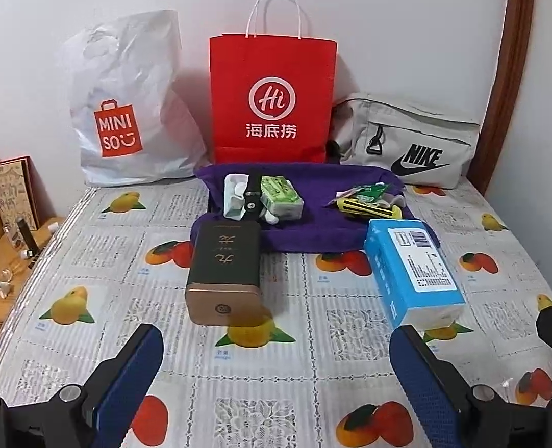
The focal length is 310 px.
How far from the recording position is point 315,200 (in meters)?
0.561

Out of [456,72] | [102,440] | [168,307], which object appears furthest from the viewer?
[456,72]

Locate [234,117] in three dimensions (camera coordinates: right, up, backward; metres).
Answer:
(-0.079, 0.203, -0.572)

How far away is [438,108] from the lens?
2.032 feet

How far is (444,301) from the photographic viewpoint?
0.319 meters

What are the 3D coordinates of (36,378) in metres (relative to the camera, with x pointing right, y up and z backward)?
(-0.278, -0.173, -0.249)

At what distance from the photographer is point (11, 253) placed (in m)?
0.628

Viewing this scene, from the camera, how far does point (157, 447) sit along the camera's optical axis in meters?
0.222

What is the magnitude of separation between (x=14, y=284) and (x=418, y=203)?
3.101 ft

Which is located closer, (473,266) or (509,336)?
(509,336)

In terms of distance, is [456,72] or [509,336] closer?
[509,336]

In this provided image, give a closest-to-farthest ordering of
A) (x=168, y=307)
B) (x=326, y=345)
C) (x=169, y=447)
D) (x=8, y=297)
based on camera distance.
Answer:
(x=169, y=447)
(x=326, y=345)
(x=168, y=307)
(x=8, y=297)

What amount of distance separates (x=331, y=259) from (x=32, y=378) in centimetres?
43.1

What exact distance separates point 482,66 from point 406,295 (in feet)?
2.314

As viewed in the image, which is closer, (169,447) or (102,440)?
(102,440)

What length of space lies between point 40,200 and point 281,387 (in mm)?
880

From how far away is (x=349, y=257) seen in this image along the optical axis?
45.1 cm

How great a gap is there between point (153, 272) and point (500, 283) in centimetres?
54.5

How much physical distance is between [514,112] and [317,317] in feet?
2.526

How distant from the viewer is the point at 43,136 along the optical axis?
0.638 meters

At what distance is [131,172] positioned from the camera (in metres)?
0.541

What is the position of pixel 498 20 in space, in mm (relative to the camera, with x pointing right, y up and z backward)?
(577, 548, -533)

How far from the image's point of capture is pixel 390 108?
0.574 m
